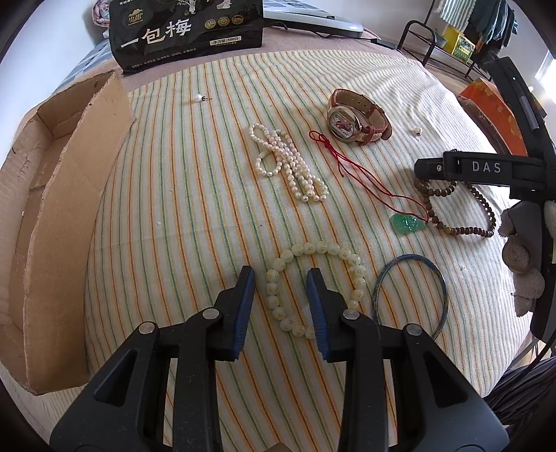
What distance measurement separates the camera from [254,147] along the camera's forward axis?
15.6cm

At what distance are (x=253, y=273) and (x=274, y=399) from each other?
0.256ft

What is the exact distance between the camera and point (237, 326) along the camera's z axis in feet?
0.228

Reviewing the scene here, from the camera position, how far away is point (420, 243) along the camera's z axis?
0.137 m

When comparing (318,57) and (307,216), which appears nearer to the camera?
(307,216)

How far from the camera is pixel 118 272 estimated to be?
111mm

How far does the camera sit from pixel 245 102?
0.180m

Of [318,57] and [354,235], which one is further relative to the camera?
[318,57]

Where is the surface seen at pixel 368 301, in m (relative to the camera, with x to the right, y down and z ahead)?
(0.056, 0.052, 0.119)

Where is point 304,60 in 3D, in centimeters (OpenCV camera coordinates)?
(3.5, -21.3, 22.9)

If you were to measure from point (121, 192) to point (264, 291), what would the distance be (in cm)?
13.1

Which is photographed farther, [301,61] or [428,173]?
[301,61]

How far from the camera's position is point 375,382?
0.131 feet

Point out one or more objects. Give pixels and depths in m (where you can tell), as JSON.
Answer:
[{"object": "striped cloth", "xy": [195, 194], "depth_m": 0.137}, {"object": "black bag", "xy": [187, 31]}, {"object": "watch", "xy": [358, 116]}]

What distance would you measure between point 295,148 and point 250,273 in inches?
3.90

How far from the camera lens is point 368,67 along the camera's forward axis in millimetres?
241

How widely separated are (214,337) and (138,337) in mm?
28

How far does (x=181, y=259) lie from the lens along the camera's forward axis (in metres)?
0.119
